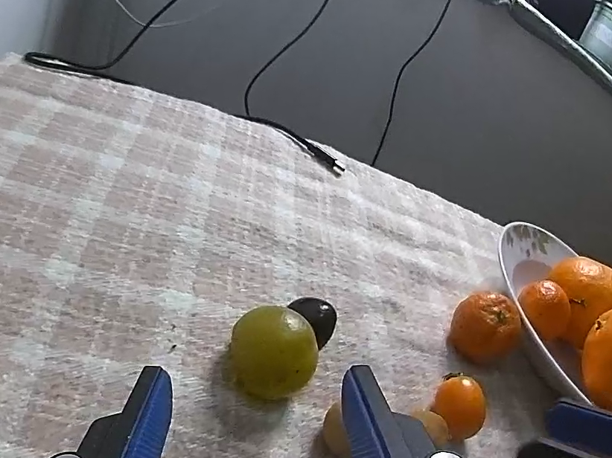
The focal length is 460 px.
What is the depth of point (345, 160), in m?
0.328
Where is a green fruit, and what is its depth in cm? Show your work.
Position in the image: (272, 352)
Edges: (267, 402), (278, 306)
Apparent span = sqrt((278 - 267)^2 + (402 - 306)^2) = 97 px
Actual span: about 3.6 cm
Distance = focal length * actual span / apparent span = 460 * 3.6 / 97 = 17.1 cm
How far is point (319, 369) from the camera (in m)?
0.189
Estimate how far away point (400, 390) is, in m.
0.197
